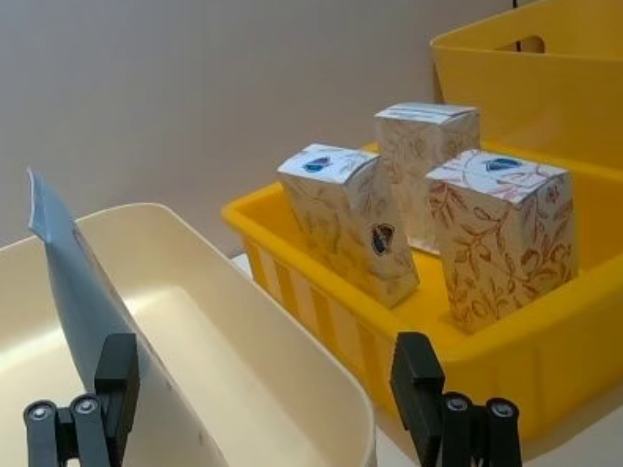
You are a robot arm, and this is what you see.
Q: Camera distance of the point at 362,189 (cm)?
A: 35.6 cm
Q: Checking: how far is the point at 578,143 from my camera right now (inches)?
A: 17.6 in
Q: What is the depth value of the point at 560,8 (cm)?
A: 61.2 cm
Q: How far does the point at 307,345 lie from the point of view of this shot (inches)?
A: 10.4 in
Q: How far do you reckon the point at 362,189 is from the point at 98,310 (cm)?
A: 18.9 cm
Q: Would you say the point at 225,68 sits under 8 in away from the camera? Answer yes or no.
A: no
